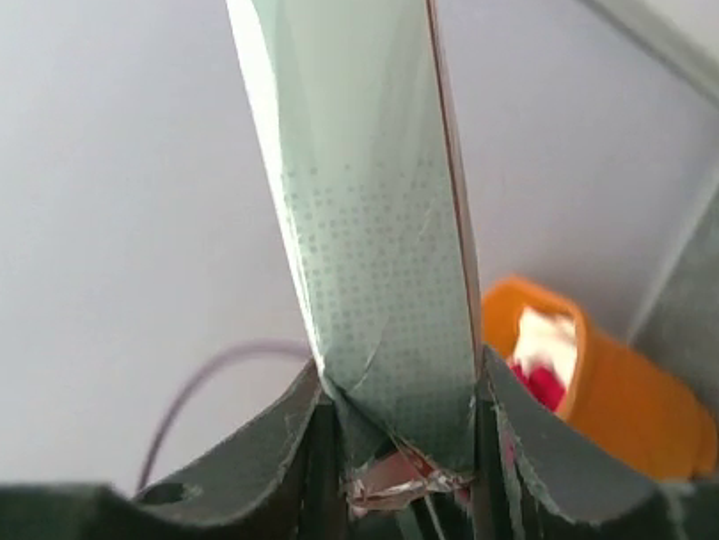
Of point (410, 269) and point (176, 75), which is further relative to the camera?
point (176, 75)

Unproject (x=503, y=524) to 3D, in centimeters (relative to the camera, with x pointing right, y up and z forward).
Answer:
(1.7, -3.0, 8.2)

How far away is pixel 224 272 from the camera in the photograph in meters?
0.712

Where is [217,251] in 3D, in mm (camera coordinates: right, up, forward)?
(-140, 19, 706)

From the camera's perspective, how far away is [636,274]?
30.94 inches

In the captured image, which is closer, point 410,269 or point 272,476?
point 272,476

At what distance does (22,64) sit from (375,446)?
2.082 feet

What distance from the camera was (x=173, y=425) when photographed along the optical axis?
28.92 inches

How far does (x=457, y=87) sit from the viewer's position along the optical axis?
71.5 centimetres

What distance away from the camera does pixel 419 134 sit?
0.113 metres

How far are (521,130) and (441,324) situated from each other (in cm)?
65.9

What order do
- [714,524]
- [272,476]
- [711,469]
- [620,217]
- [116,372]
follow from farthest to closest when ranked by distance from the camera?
[620,217]
[116,372]
[711,469]
[272,476]
[714,524]

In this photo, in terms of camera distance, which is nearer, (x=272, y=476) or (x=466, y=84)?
(x=272, y=476)

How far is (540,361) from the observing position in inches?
26.98

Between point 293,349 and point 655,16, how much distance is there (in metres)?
0.526

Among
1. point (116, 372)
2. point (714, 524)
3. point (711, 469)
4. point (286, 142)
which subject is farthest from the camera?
point (116, 372)

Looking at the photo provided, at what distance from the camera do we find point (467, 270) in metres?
0.120

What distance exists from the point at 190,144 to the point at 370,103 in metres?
0.599

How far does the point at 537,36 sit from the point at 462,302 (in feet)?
2.208

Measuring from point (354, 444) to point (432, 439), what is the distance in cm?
1.4

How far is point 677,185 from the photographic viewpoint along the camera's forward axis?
788 millimetres

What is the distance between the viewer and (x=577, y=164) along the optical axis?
0.759 m

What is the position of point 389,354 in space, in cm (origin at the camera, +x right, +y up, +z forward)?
(0.5, -1.4, 12.0)
